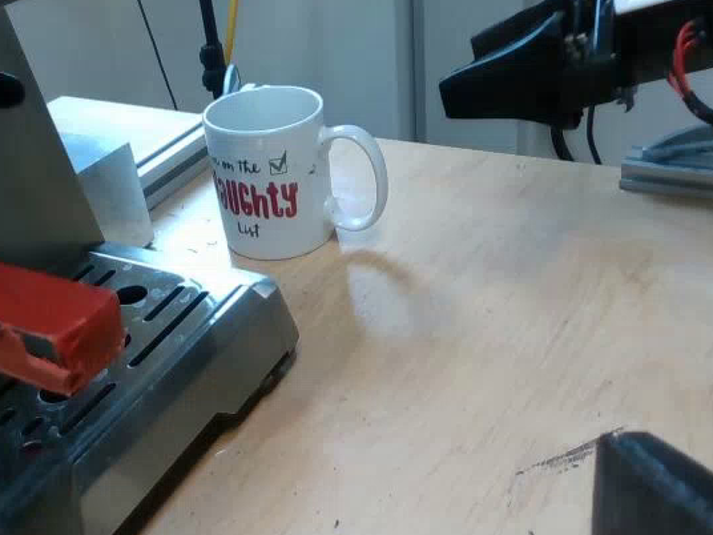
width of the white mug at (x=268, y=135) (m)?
0.112

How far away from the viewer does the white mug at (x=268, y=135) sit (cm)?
50.5

